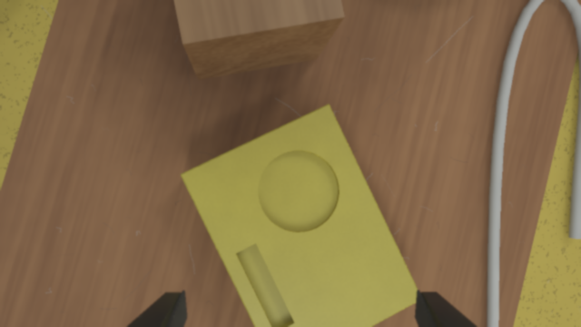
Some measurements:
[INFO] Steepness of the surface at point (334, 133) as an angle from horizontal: 0 deg
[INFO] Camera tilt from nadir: 7 deg
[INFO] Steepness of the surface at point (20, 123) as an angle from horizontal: 6 deg
